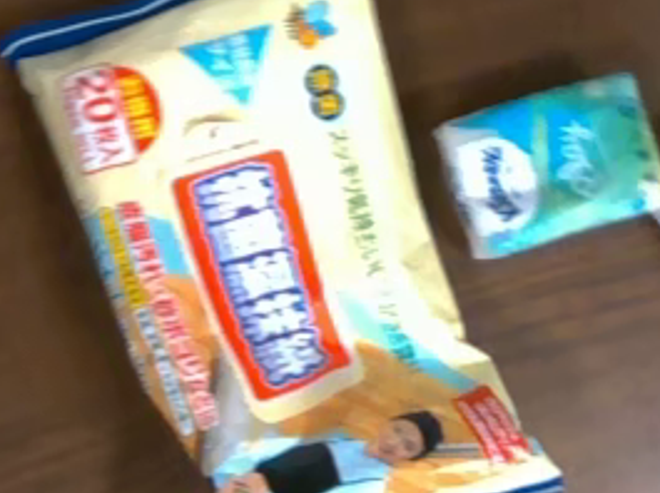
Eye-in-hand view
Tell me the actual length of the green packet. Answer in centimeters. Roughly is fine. about 8 centimeters
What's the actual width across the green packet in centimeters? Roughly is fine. about 5 centimeters
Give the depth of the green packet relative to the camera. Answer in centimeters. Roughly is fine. about 30 centimeters
